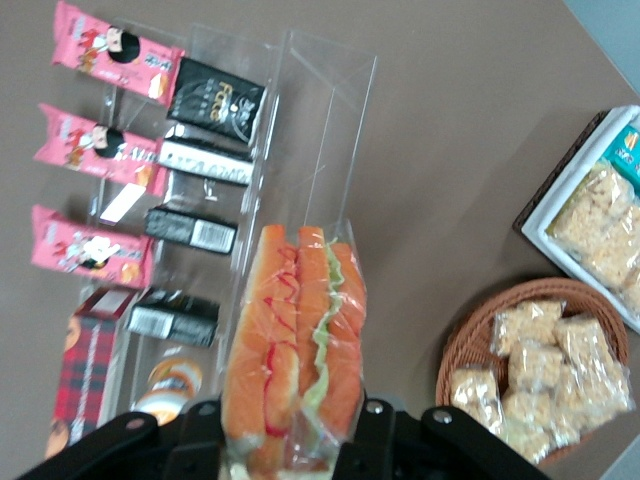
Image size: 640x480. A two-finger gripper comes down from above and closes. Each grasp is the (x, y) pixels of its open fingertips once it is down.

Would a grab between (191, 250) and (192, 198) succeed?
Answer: Yes

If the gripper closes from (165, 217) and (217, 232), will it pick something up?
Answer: No

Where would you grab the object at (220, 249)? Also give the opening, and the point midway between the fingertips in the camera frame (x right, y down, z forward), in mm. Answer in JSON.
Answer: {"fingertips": [[190, 252], [203, 199]], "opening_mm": 50, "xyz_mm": [-115, -13, 345]}

